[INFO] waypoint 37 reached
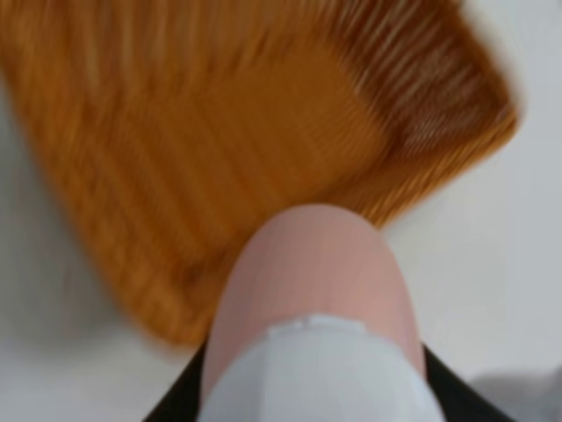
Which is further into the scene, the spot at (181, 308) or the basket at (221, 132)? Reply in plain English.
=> Probably the basket at (221, 132).
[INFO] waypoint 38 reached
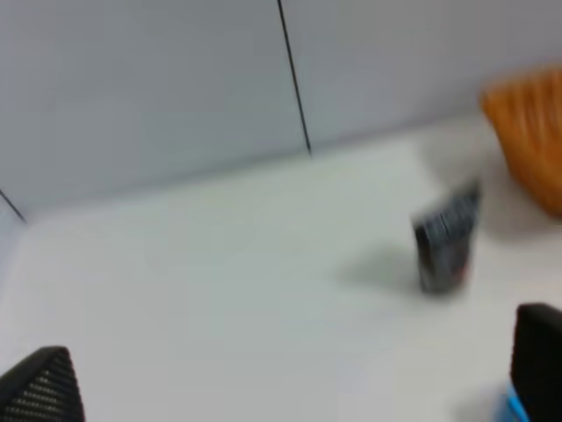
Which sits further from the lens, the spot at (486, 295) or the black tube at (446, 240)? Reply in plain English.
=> I think the spot at (486, 295).
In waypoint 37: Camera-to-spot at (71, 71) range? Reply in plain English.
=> The depth is 307 millimetres.
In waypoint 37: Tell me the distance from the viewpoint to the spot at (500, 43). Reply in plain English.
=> Its depth is about 541 millimetres.
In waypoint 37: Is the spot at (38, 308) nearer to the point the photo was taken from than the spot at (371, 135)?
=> yes
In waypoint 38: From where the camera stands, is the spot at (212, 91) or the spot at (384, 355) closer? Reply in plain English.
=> It looks like the spot at (384, 355) is nearer.
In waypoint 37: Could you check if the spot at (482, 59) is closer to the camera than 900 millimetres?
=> yes
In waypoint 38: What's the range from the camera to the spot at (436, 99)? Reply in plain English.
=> 703 millimetres or so.
